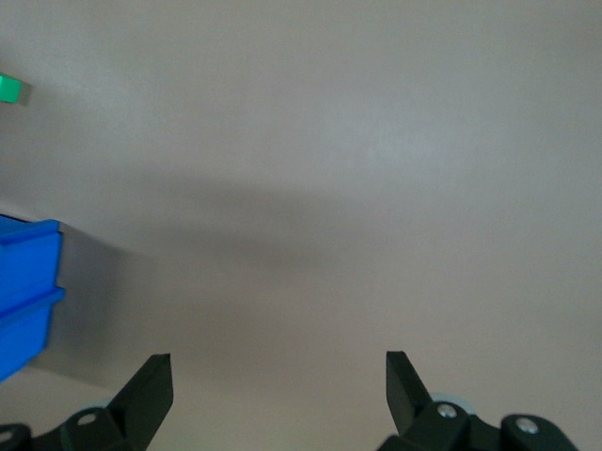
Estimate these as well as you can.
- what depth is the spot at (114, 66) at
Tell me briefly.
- Approximately 0.55m.
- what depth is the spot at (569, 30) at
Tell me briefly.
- Approximately 0.49m.
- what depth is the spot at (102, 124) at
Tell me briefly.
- Approximately 0.57m.
